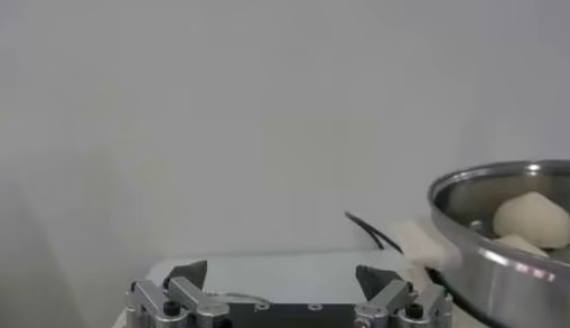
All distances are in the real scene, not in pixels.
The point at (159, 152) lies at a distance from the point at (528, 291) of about 60.2 cm.
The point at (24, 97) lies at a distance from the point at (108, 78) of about 17.3 cm.
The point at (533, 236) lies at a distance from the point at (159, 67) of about 60.1 cm.
